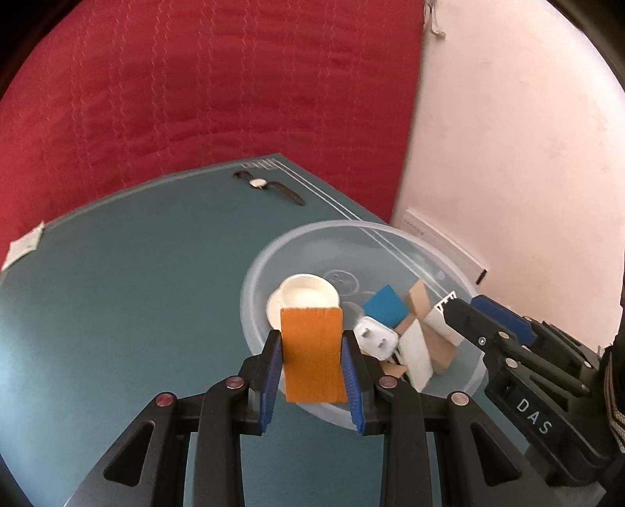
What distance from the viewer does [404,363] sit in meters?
0.16

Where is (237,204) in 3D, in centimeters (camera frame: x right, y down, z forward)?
(-12.1, -11.2, 35.8)

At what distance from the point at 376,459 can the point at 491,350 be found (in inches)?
4.23

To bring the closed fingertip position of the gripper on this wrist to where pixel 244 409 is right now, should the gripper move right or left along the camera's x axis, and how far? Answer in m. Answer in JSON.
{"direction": "left", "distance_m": 0.022}

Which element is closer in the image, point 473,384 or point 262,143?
point 473,384

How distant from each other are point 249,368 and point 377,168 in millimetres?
814

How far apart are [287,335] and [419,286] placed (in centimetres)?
16.1

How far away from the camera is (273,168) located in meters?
0.48

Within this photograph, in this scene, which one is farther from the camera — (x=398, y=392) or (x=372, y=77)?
(x=372, y=77)

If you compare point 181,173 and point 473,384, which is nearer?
point 473,384

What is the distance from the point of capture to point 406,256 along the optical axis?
0.28m

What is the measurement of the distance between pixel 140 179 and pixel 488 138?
0.95 metres

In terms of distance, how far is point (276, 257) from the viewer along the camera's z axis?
8.85 inches

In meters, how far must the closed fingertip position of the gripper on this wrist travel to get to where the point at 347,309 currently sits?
0.10

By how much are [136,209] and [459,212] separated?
2.939 ft

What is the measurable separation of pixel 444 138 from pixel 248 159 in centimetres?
64.0

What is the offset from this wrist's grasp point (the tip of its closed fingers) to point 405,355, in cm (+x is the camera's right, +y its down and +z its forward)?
(6.7, 2.5, 3.1)

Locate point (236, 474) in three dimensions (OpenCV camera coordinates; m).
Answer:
(-0.018, 0.048, 0.040)

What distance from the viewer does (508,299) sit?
0.61 metres

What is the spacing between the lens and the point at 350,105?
55.4 cm

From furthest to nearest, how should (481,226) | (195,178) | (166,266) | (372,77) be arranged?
(481,226) → (372,77) → (195,178) → (166,266)

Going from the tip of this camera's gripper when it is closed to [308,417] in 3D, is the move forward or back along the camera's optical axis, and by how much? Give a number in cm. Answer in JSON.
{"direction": "forward", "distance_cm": 2.0}

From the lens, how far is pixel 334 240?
0.27 m

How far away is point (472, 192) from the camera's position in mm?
630

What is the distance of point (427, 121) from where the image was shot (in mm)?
660

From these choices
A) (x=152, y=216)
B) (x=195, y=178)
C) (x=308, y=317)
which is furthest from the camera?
(x=195, y=178)

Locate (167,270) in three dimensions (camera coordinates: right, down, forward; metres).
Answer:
(-0.168, -0.005, 0.240)
